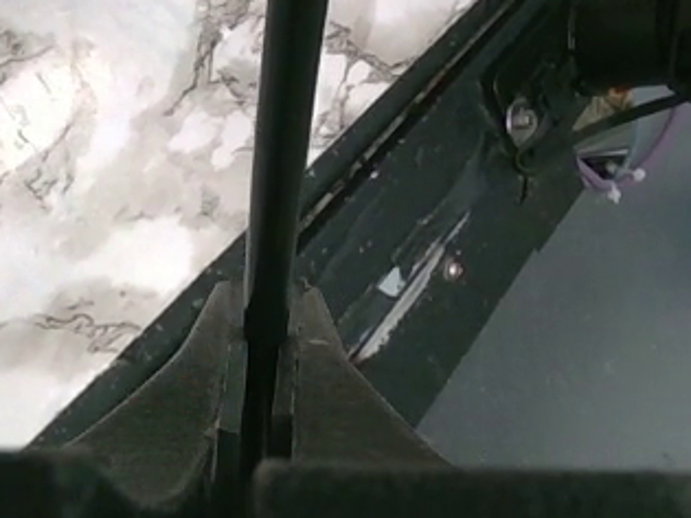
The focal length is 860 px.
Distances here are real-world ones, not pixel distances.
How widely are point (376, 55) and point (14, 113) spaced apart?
18.4cm

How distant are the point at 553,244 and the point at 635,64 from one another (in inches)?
4.59

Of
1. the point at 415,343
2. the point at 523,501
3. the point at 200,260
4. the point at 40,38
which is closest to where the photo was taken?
the point at 523,501

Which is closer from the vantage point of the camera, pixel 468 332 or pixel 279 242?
pixel 279 242

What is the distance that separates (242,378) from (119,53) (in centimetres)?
23.3

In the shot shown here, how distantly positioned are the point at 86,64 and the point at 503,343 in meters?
0.295

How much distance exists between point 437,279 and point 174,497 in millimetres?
395

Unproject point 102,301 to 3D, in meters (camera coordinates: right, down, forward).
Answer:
(-0.089, 0.015, 0.312)

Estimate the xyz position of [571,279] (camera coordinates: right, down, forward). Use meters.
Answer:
(0.142, 0.012, 0.550)

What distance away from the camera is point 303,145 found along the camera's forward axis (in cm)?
9.5

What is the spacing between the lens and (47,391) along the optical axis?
0.299m

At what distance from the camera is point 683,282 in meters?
0.672

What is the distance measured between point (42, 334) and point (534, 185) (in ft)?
1.022

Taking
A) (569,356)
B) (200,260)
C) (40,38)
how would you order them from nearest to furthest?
(40,38)
(200,260)
(569,356)

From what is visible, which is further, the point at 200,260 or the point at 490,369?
the point at 490,369

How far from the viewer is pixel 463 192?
462 mm

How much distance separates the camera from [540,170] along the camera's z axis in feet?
1.654

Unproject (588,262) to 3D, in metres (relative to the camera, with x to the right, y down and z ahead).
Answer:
(0.157, 0.001, 0.562)

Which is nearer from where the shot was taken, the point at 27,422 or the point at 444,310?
the point at 27,422

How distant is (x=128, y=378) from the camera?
1.060 feet

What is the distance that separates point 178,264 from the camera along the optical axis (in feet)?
1.098

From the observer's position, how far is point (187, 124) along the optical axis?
1.085ft

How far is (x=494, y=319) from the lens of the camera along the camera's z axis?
49.0 cm
